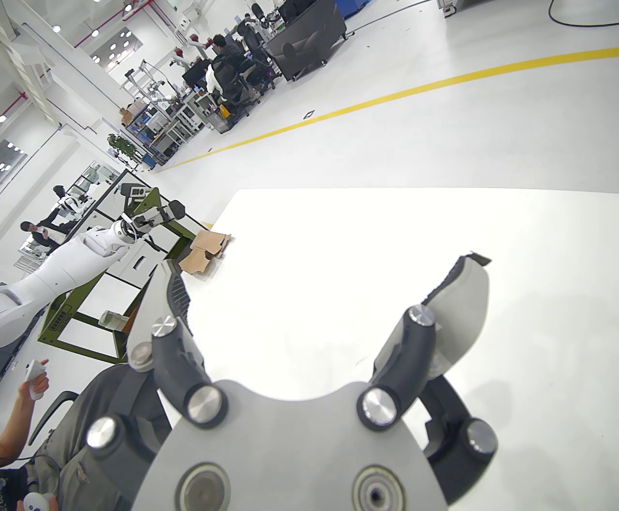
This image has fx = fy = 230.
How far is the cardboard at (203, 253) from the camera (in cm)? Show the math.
Real size ~ 14.2 cm
Endpoints: (191, 274), (216, 232)
Size in pixels = sqrt((216 - 191)**2 + (274 - 232)**2) = 49 px
Depth = focal length * real size / size in pixels = 230 * 14.2 / 49 = 66.7 cm
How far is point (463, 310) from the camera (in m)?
0.07
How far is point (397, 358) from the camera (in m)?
0.07
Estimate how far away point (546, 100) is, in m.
1.02
